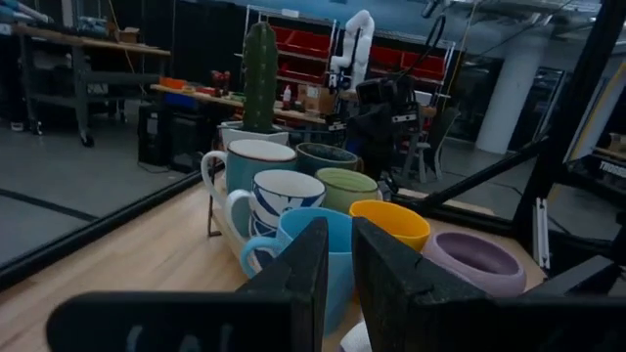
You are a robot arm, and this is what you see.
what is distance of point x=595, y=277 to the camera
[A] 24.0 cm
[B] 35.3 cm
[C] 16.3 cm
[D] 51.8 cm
[A] 24.0 cm
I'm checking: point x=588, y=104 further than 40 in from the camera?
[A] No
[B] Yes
[A] No
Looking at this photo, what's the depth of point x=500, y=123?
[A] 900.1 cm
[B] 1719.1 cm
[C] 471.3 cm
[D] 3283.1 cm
[C] 471.3 cm
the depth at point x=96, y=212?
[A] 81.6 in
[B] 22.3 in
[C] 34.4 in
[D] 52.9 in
[A] 81.6 in
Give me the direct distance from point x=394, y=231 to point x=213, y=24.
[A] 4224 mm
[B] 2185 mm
[A] 4224 mm
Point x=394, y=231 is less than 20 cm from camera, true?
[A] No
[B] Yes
[A] No
